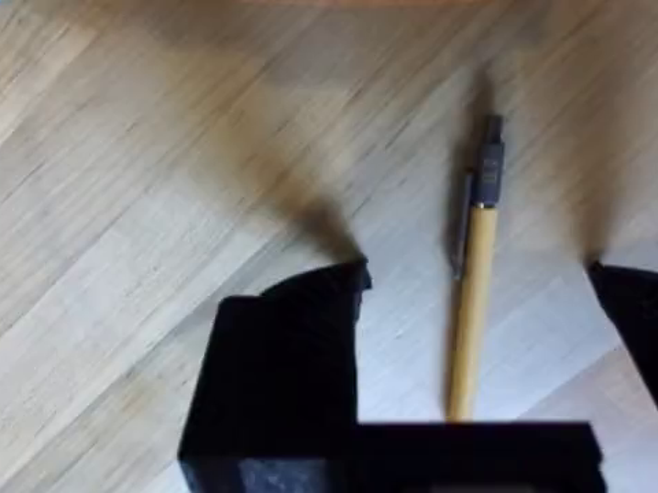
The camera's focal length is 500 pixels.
what depth is the spot at (77, 47) at
A rough figure will do.
about 18 cm
Which is further into the scene, the spot at (321, 51) or the spot at (184, 396)?
the spot at (184, 396)
Measure how far the spot at (525, 159) and the spot at (643, 67) are from each other. A rough figure will do.
about 5 cm
the depth at the spot at (643, 67)? A rough figure will do.
about 18 cm
Taking 10 cm as the threshold, is the spot at (525, 159) beyond it from the camera? Answer yes or no.
yes
